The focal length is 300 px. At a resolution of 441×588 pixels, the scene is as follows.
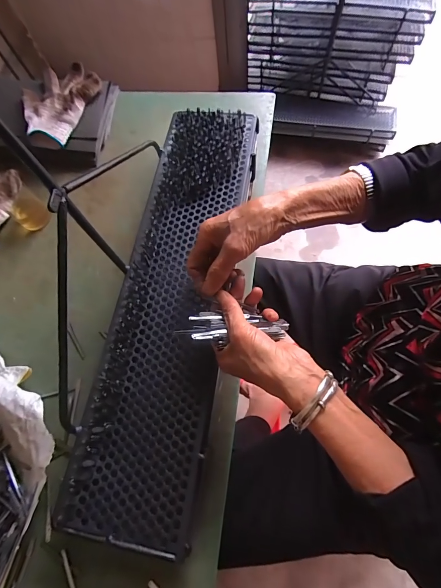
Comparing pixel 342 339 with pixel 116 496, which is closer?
pixel 116 496

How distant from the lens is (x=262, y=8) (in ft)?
3.567

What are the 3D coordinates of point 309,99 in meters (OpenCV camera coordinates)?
(0.396, -0.863, 1.347)

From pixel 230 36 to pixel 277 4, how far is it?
0.194 m

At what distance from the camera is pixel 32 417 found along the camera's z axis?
1.207 ft

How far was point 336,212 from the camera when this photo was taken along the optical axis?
13.68 inches

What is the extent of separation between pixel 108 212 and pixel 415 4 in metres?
1.266

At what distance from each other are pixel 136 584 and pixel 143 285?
35.1cm

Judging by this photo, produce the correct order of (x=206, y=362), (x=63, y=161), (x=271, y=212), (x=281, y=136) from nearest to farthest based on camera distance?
1. (x=271, y=212)
2. (x=206, y=362)
3. (x=63, y=161)
4. (x=281, y=136)

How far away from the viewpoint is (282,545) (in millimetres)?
407

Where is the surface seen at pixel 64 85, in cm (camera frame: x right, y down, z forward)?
(-30.6, -40.7, 59.3)

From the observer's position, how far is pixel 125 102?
627mm

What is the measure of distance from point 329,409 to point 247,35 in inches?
55.88

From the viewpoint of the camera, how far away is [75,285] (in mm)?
501

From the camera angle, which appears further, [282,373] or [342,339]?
[342,339]

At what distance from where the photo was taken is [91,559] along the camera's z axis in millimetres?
357

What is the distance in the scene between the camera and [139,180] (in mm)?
589

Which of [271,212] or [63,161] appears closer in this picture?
[271,212]

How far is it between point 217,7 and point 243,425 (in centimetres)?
135.1

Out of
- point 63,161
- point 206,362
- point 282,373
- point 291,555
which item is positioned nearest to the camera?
point 282,373

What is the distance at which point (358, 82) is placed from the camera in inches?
48.02

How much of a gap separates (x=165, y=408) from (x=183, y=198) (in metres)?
0.291

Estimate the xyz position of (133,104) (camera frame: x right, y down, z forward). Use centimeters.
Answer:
(-18.1, -39.6, 63.4)
